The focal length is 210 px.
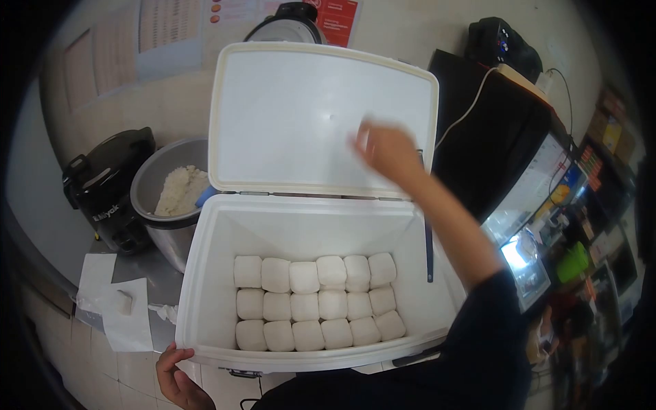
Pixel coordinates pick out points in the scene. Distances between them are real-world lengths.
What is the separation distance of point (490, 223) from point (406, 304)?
763 mm

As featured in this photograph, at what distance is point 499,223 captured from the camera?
0.81m

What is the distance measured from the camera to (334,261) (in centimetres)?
51.2

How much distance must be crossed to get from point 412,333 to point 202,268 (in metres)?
0.48

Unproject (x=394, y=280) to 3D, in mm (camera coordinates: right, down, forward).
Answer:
(182, 207, 534)

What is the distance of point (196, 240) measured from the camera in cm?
31.0

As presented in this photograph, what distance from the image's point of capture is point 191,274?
0.27 meters

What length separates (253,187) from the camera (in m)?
0.41

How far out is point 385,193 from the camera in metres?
0.45

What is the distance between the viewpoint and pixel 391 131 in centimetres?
26.5

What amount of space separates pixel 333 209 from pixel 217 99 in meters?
0.34

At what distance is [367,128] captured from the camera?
293mm

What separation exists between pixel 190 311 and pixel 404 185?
14.15 inches

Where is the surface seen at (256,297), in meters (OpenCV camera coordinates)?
(-0.177, 0.228, 0.470)

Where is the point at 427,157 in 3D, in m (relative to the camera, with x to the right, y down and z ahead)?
(0.232, -0.112, 0.448)

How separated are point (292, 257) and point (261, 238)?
0.10 m

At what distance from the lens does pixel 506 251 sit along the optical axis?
190.1 cm
